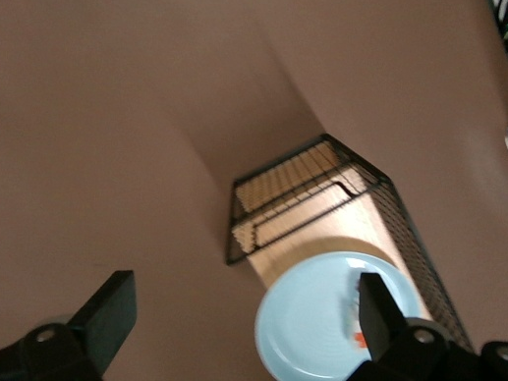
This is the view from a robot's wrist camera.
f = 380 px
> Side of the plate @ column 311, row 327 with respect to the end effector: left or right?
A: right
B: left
A
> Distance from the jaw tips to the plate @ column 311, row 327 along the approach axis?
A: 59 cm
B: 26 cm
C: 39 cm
B
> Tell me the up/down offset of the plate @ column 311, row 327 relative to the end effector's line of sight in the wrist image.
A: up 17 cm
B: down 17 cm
B
